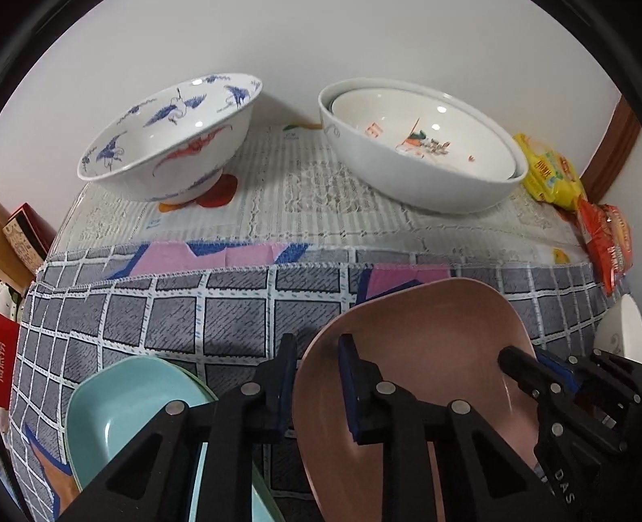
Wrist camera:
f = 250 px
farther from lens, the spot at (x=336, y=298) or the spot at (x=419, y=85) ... spot at (x=419, y=85)
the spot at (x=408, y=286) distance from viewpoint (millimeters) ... 135
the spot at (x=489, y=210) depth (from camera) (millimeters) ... 188
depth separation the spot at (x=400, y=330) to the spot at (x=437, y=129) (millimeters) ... 95
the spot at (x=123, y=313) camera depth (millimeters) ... 115
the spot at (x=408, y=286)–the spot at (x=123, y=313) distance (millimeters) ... 173
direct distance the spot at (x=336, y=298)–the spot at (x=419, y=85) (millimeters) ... 245
